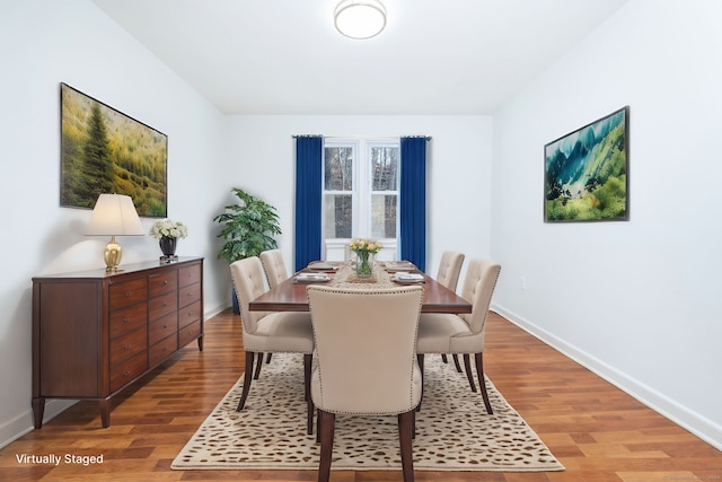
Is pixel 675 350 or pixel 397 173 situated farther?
pixel 397 173

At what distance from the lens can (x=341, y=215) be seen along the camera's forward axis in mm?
5707

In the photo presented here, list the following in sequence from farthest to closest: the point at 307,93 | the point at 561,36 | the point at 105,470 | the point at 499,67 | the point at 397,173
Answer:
the point at 397,173 → the point at 307,93 → the point at 499,67 → the point at 561,36 → the point at 105,470

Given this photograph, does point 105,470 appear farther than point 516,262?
No

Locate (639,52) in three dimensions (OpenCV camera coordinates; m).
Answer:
(1.94, -1.32, 2.69)

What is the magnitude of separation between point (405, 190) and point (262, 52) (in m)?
2.71

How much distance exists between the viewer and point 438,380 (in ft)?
9.56

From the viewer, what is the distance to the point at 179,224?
3.49m

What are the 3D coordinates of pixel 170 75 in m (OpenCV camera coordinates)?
(-1.95, -1.70, 3.94)

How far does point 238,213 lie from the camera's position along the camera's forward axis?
204 inches

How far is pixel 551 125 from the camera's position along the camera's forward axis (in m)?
3.89

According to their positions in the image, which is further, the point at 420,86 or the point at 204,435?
the point at 420,86

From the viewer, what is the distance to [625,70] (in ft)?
9.29

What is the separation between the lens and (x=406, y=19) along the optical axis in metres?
2.95

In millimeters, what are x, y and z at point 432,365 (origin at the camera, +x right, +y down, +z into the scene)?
(611, 1058, 3283)

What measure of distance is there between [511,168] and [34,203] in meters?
4.69

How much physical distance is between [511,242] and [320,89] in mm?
2989

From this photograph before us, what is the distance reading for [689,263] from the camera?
7.48 ft

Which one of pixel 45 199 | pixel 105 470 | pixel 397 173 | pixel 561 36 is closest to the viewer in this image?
pixel 105 470

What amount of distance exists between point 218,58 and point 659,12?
3506mm

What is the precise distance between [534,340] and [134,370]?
3.60 m

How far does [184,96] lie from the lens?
425 cm

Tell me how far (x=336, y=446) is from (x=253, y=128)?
4660mm
